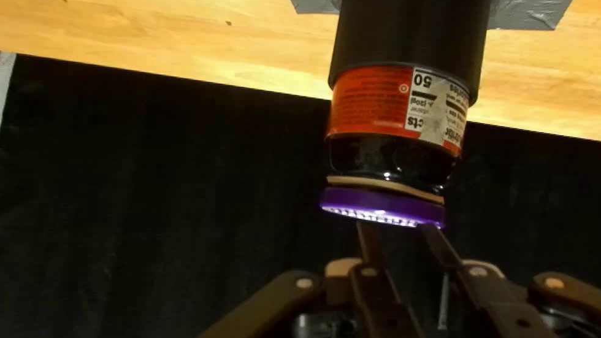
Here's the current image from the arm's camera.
Weighing the elastic seen at column 384, row 185 against the point at column 44, row 104 for camera distance, the nearer is the elastic seen at column 384, row 185.
From the lens, the point at column 582, row 60 is about 31.4 cm away.
The vector from the point at column 536, row 265 to the elastic seen at column 384, row 185 has a length of 54.1 cm.
In this image, the depth of the point at column 536, row 265 is roughly 63.8 cm.
The depth of the point at column 15, row 80 is 77.6 cm.
Looking through the camera, the point at column 347, row 284 is about 12.2 cm away.
